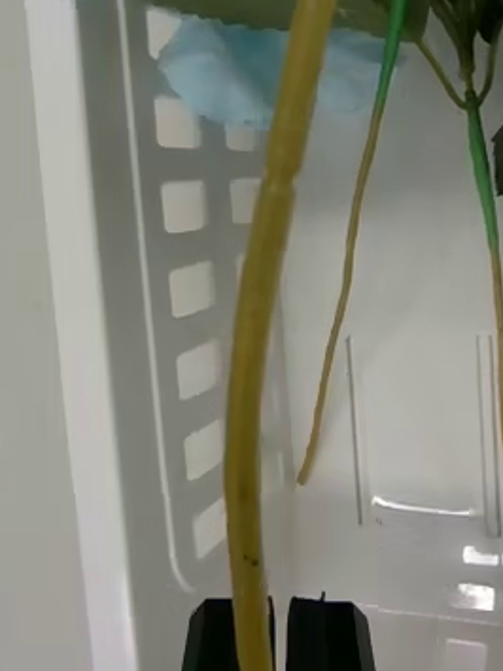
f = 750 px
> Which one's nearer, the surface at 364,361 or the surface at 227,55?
Pretty sure it's the surface at 227,55.
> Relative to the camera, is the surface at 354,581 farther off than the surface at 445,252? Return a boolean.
True
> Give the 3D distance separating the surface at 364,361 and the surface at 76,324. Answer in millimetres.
117 millimeters
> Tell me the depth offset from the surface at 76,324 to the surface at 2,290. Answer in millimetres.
145 millimeters farther.
